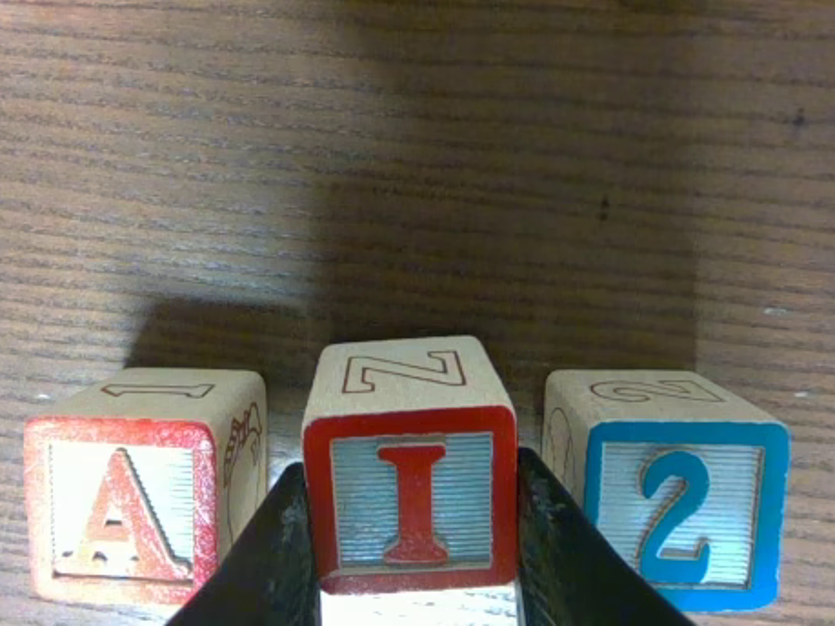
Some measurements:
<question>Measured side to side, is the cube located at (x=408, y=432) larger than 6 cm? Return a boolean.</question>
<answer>false</answer>
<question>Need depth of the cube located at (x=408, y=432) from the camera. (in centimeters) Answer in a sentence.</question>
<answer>Seen from the camera, the cube located at (x=408, y=432) lies at a depth of 8.3 cm.</answer>
